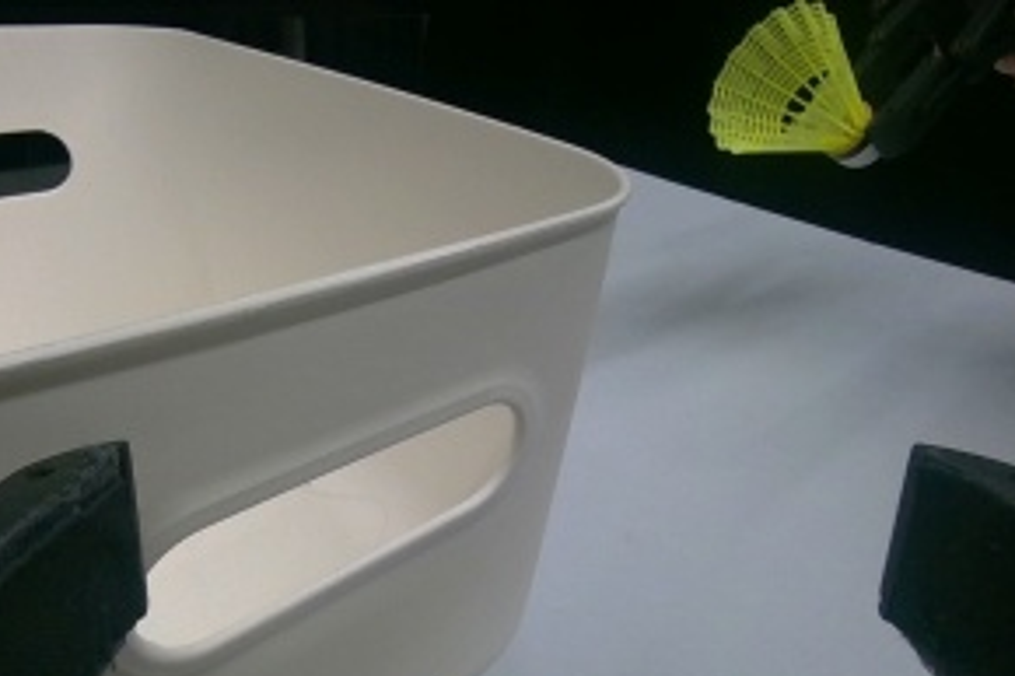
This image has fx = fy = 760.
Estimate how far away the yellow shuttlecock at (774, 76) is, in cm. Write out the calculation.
Real size ≈ 5.4 cm
Endpoints: (720, 75), (853, 79)
Size in the image = √((853 - 720)² + (79 - 75)²) = 133 px
Distance from the camera = focal length × real size / size in the image = 760 × 5.4 / 133 = 30.9 cm
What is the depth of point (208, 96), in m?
0.298
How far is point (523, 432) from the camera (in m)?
0.178
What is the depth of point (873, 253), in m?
0.578
